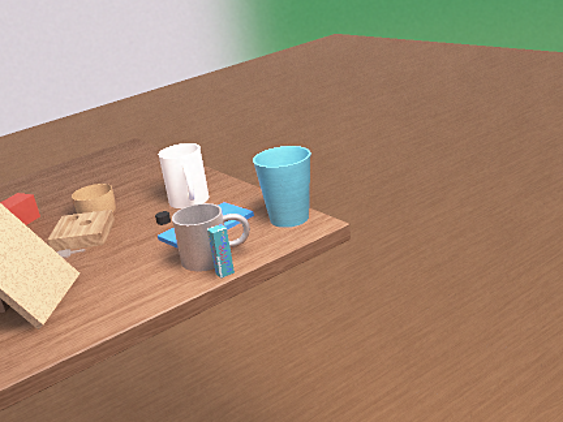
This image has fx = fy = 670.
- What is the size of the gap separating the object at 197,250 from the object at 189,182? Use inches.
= 5.3
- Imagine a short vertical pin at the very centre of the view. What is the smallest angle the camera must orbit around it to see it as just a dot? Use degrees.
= 66
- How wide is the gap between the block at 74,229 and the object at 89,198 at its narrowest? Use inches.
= 0.6
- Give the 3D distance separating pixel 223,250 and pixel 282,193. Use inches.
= 6.2
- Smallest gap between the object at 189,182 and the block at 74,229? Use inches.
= 4.1
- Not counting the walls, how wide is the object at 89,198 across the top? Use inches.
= 2.9
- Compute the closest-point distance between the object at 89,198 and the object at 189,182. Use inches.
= 4.0
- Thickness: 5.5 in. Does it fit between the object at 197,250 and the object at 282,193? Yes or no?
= no
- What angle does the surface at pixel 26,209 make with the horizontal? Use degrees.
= 89
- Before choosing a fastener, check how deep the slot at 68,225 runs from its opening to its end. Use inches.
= 0.4
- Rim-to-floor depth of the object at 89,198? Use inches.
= 1.4
